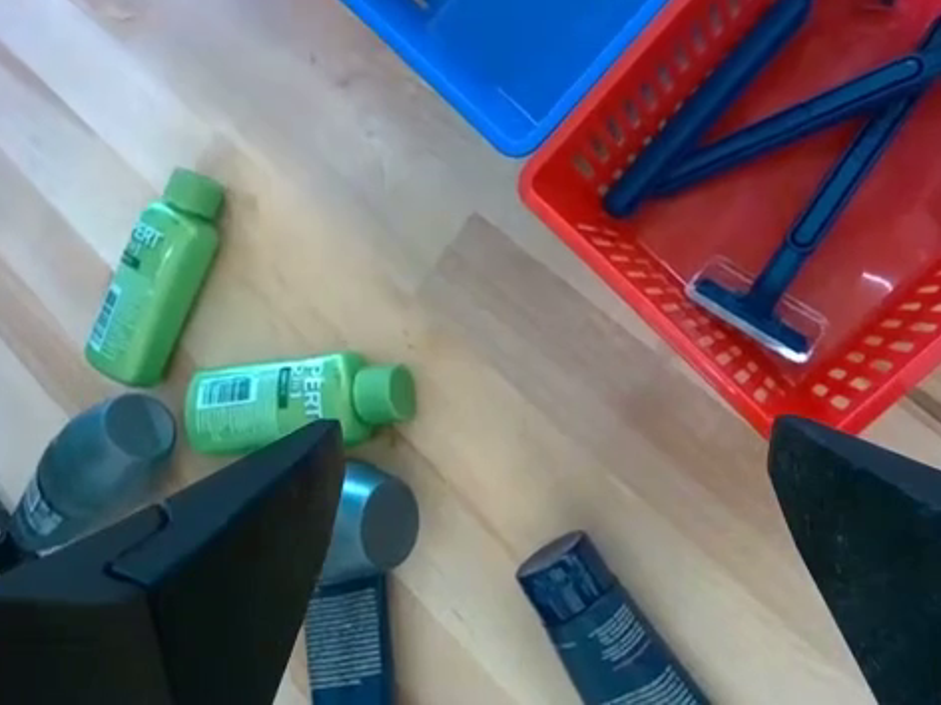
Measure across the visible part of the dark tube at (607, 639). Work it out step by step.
Real size ≈ 3.1 cm
Endpoints: (566, 670), (643, 613)
Size in the image = √((643 − 566)² + (670 − 613)²) = 96 px
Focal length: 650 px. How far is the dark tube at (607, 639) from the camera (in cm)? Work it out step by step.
Depth = focal length × real size / size in the image = 650 × 3.1 / 96 = 21.0 cm
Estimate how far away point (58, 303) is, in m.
0.332
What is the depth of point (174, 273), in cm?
28.1
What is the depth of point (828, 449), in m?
0.091
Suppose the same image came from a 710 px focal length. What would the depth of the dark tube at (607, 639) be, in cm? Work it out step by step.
Depth = focal length × real size / size in the image = 710 × 3.1 / 96 = 22.9 cm
